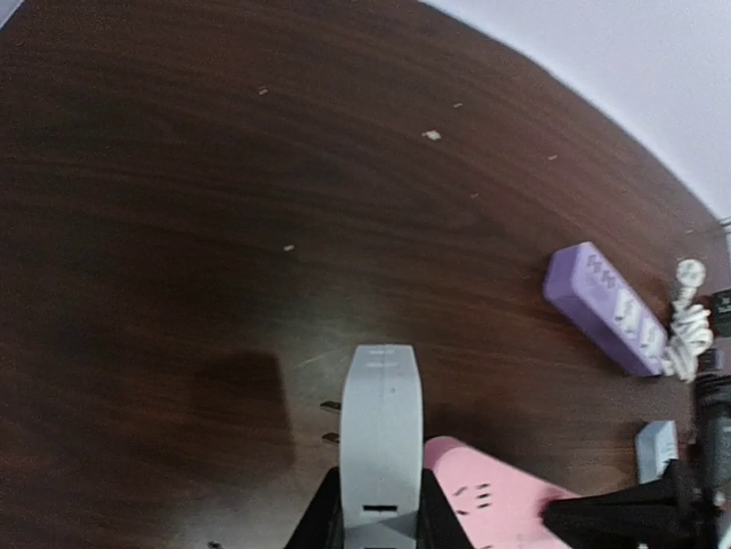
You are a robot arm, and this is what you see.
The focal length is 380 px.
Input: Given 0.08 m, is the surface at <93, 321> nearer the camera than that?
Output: No.
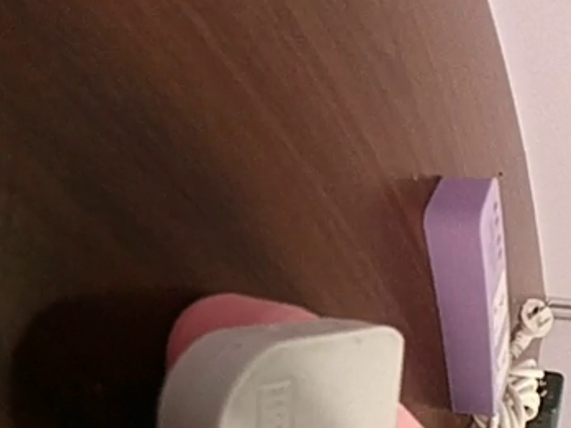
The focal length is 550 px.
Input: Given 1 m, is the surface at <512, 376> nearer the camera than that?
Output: Yes.
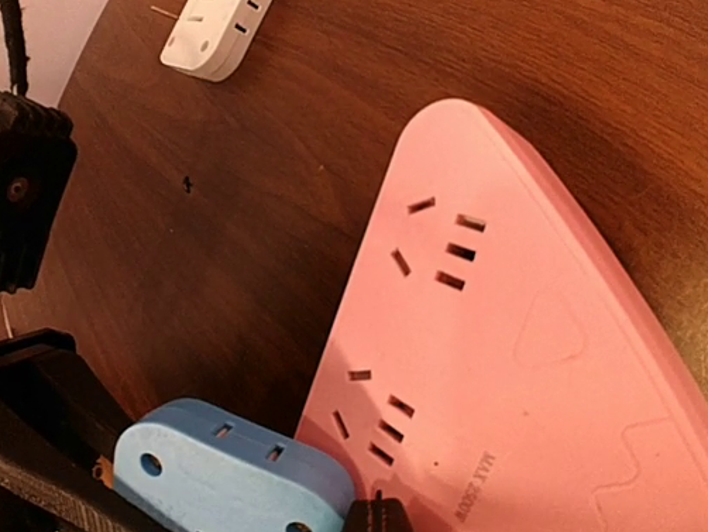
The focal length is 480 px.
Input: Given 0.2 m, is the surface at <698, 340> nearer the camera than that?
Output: Yes.
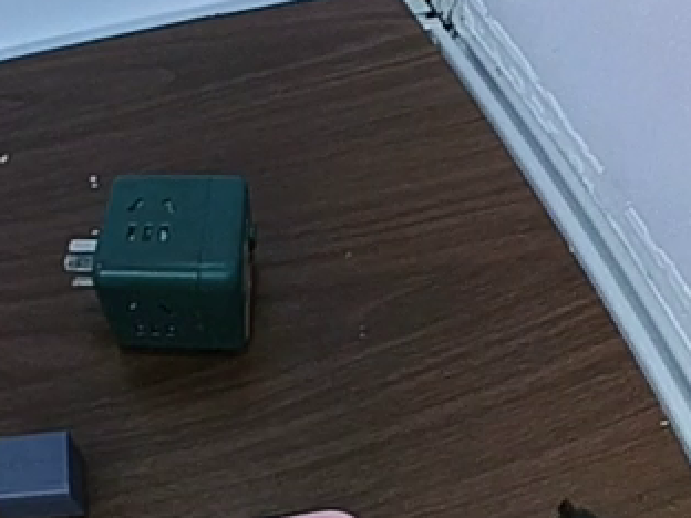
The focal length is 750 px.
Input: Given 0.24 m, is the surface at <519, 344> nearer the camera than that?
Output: No.
